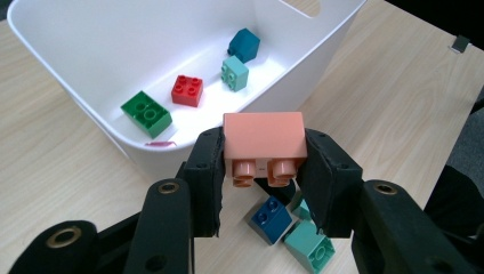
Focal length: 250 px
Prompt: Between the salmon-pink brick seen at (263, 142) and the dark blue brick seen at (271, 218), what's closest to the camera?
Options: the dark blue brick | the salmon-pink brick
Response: the salmon-pink brick

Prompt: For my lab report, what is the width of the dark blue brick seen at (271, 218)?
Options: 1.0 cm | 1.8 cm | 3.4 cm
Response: 3.4 cm

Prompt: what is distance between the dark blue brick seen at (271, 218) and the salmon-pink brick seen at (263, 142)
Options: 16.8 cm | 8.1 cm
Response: 16.8 cm

